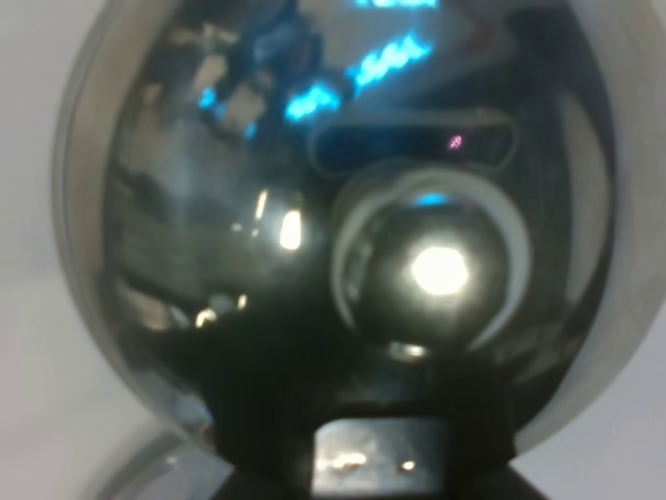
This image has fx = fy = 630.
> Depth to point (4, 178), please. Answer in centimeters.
16.4 centimeters
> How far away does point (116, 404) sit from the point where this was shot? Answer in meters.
0.236 meters
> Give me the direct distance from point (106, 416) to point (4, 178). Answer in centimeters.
10.6 centimeters
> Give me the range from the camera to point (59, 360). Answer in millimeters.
207 millimeters
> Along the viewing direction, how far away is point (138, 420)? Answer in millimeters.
249 millimeters
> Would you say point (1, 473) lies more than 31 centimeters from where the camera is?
no
